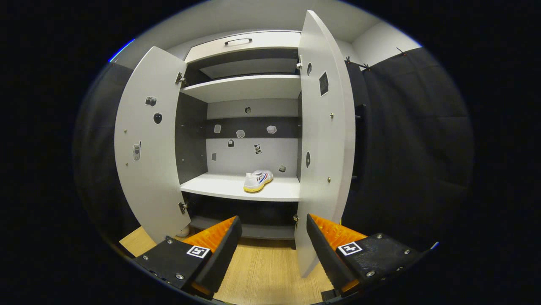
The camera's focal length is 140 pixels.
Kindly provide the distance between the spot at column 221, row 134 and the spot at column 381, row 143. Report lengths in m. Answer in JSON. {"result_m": 1.011}
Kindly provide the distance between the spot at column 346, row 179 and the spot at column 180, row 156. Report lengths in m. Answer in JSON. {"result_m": 0.607}
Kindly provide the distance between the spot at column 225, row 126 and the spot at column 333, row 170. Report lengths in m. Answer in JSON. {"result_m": 0.665}
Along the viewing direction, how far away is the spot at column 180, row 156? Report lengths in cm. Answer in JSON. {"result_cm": 49.1}
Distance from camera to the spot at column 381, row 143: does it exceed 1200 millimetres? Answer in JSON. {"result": false}
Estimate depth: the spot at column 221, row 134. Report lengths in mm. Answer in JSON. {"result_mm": 701}
